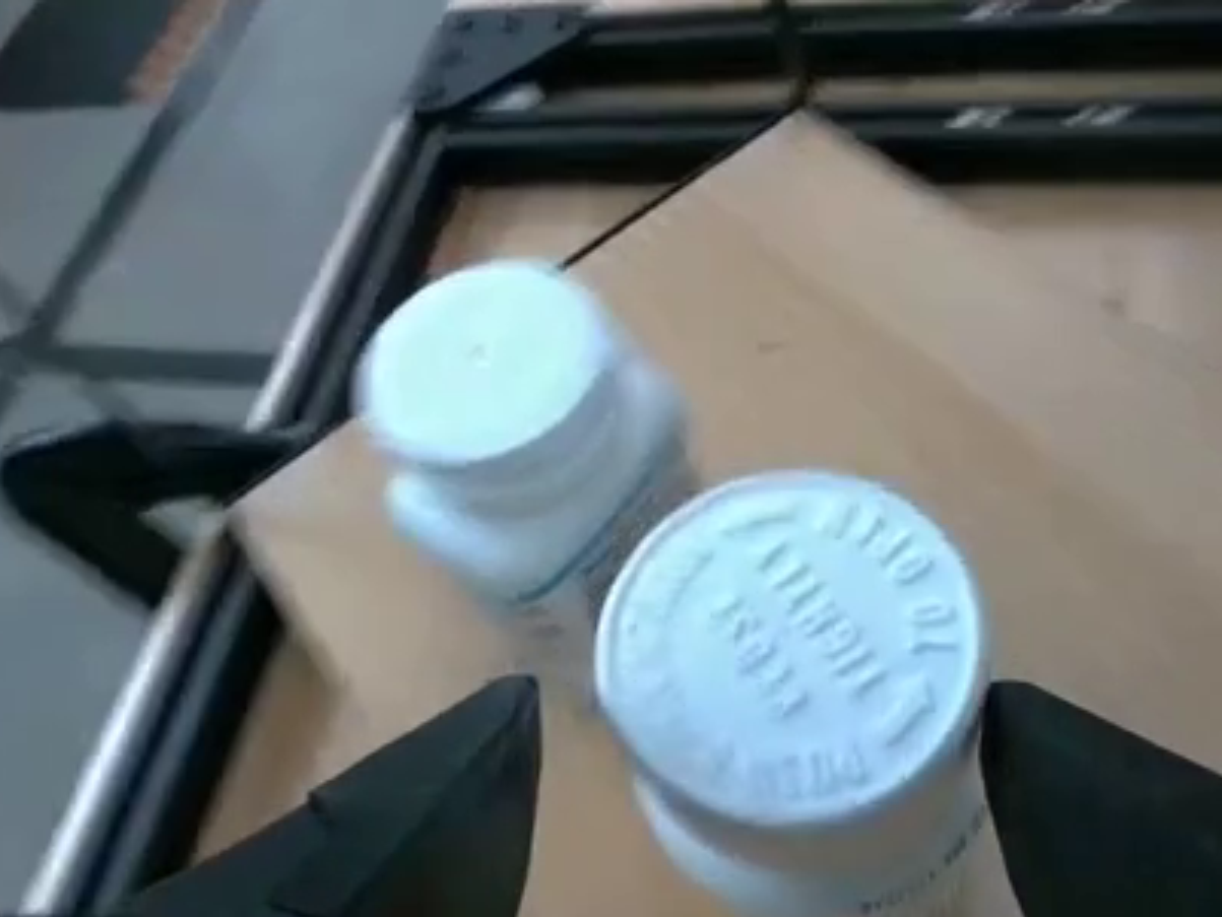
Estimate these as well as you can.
Prompt: If this image had been mistakenly mirrored left-to-right, on which side of the white medicine bottle near x=519, y=409 would the white cap near x=790, y=629 appear, left or right?
Response: Left.

Prompt: To pan the camera from the white medicine bottle near x=519, y=409 toward the white cap near x=790, y=629, which way should it not turn, right or left?
Response: Left.

Prompt: To drag a selection box from the center of the white cap near x=790, y=629 to the center of the white medicine bottle near x=519, y=409 in top-origin pixel coordinates, would the y displacement be negative or positive?
Response: Negative.

